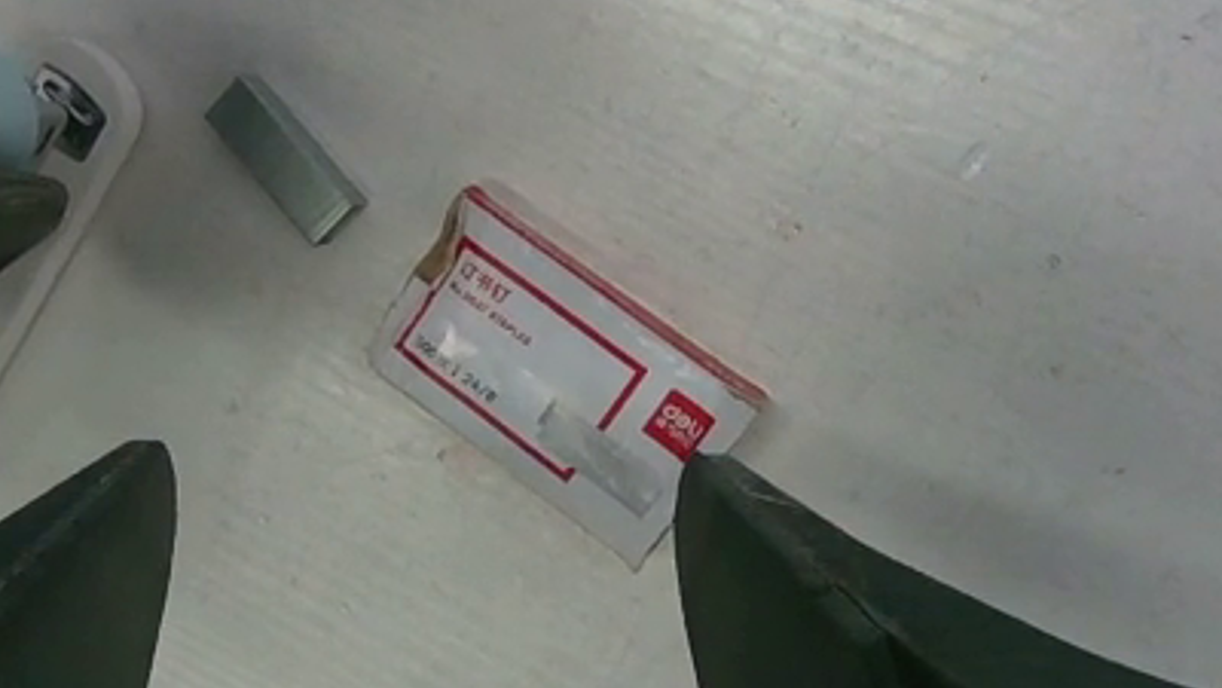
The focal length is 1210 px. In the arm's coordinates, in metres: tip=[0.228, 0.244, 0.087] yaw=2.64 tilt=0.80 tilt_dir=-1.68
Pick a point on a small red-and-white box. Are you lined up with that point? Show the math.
Small red-and-white box: pixel (517, 344)
Going straight down, the gripper lands at: (580, 370)
Error right in the picture ≈ -0.013 m
Error up in the picture ≈ 0.004 m
Picture right, in the arm's axes = (cos(yaw), sin(yaw)) = (cos(2.64), sin(2.64)) = (-0.877, 0.481)
Picture up, in the arm's axes = (-sin(yaw), cos(yaw)) = (-0.481, -0.877)
Move = error right × picture right + error up × picture up = -0.013 × (-0.877, 0.481) + 0.004 × (-0.481, -0.877) = (0.009, -0.010) m
Target = tip + move = (0.228, 0.244) + (0.009, -0.010) = (0.237, 0.234) m
Distance to move = √(0.009² + (-0.010)²) = 0.013 m
Lined up (within 0.02 m)? 0.013 < 0.02, so yes
